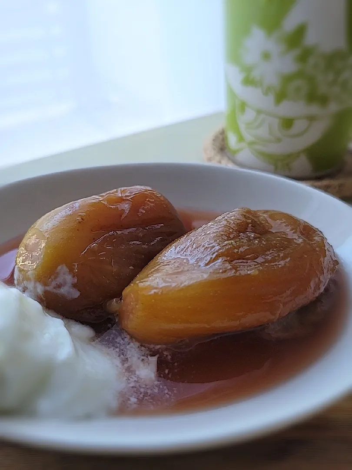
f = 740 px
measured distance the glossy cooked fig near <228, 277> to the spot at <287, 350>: 3 cm
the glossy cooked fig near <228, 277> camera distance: 18 cm
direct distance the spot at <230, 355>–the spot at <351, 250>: 5 cm
